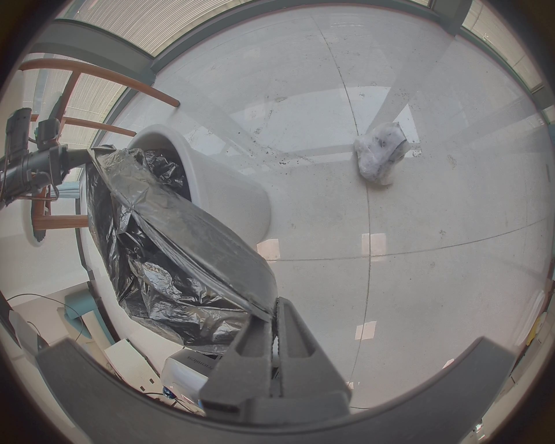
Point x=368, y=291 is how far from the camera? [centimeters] That's 29.7 cm.
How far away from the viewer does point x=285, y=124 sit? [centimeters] The depth is 31.1 cm.
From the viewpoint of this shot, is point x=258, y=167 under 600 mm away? yes
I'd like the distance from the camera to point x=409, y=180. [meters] 0.247 m from the camera.
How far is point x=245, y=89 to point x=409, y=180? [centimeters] approx 47.2 cm
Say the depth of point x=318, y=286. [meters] It's 0.331 m away.
